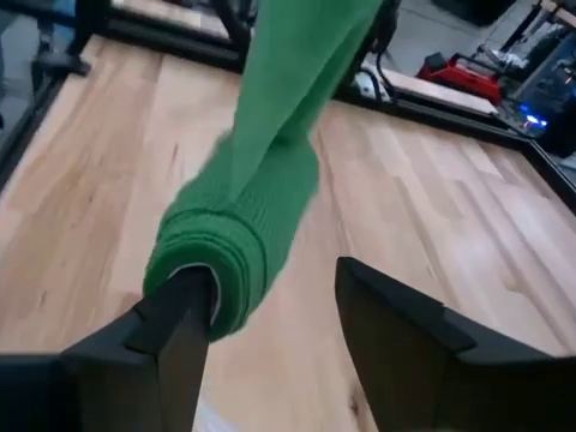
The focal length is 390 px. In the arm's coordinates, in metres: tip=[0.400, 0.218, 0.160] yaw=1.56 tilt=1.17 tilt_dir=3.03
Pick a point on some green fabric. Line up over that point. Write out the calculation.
Green fabric: pixel (234, 211)
Spot straight below the gripper: (275, 279)
Error right in the picture ≈ -0.015 m
Error up in the picture ≈ 0.012 m
Picture right, in the arm's axes = (cos(yaw), sin(yaw)) = (cos(1.56), sin(1.56)) = (0.011, 1.000)
Picture up, in the arm's axes = (-sin(yaw), cos(yaw)) = (-1.000, 0.011)
Move = error right * picture right + error up * picture up = -0.015 * (0.011, 1.000) + 0.012 * (-1.000, 0.011) = (-0.012, -0.015) m
Target = tip + move = (0.400, 0.218) + (-0.012, -0.015) = (0.388, 0.203) m
Distance to move = sqrt((-0.012)^2 + (-0.015)^2) = 0.019 m
Lined up already (within 0.02 m)? 0.019 < 0.02, so yes
